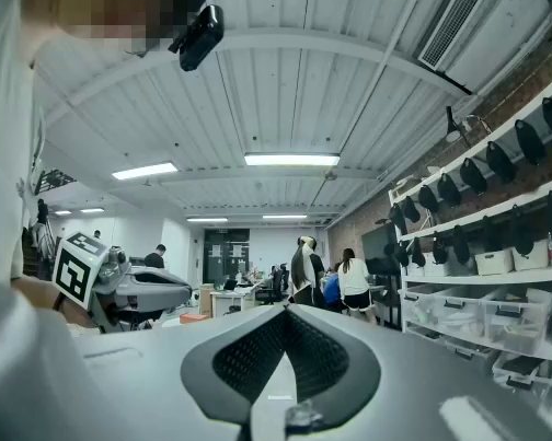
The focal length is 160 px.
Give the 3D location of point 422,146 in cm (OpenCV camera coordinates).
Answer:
(175.7, -92.6, 149.5)

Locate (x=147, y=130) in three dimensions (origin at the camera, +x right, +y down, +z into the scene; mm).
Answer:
(-1728, -1200, 1772)

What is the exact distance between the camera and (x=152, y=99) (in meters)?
1.35

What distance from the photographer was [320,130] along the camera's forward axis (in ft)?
6.34

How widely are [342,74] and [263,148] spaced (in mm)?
1400

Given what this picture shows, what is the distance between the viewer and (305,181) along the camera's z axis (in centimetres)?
326.7

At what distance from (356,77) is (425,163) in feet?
4.49

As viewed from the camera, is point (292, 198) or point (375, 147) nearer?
point (375, 147)

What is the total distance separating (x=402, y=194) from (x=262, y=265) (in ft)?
13.32

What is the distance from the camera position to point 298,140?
2142mm

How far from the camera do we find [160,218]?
12.890 feet

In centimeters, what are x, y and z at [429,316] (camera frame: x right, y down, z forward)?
(124.1, 78.4, 90.6)

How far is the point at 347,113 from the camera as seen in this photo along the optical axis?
161.9 centimetres

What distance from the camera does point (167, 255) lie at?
13.001 ft

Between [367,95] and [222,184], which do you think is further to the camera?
[222,184]

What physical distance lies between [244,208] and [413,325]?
171.95 inches

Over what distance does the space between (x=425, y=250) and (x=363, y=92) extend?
1.75 meters

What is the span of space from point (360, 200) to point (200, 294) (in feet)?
11.64

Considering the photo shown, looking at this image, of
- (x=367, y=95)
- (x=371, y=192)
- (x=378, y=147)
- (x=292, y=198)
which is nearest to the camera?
(x=367, y=95)

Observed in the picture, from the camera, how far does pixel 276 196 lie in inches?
158.42

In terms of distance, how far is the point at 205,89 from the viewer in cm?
136.0

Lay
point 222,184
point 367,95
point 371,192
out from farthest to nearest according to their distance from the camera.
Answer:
point 222,184 → point 371,192 → point 367,95

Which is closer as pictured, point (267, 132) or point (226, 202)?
point (267, 132)
